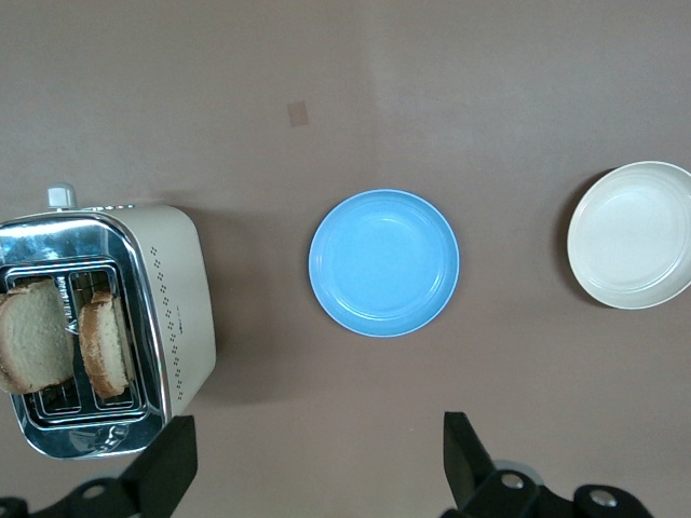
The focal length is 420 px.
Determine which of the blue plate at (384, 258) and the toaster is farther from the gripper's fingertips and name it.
the blue plate
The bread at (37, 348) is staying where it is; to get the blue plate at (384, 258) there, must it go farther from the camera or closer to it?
closer
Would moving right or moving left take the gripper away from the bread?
right
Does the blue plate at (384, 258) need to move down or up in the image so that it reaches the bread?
down
